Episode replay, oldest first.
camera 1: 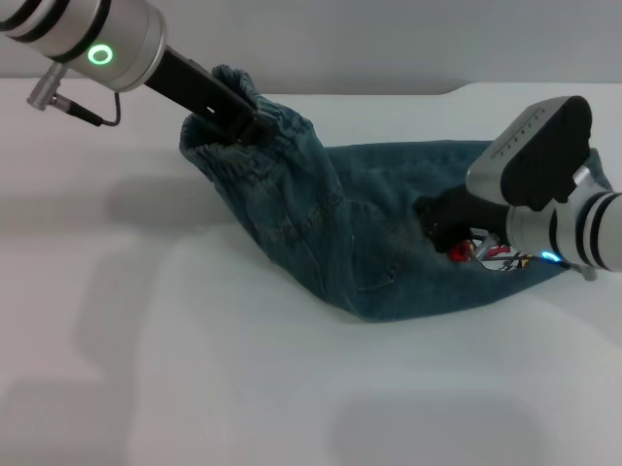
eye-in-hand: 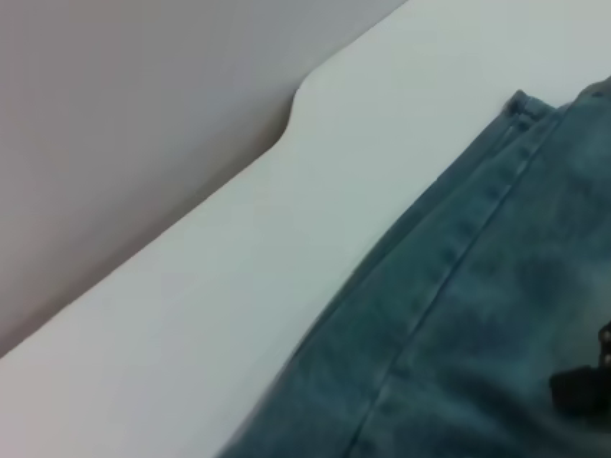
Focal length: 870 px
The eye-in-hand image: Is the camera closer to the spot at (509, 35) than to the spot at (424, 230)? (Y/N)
N
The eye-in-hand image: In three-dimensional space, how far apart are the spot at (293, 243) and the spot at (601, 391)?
Somewhere around 6.6 inches.
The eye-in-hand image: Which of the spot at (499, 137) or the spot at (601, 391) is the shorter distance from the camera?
the spot at (601, 391)
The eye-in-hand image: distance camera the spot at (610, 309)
I'd estimate 16.9 inches.
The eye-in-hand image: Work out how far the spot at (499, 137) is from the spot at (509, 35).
roughly 3.7 inches
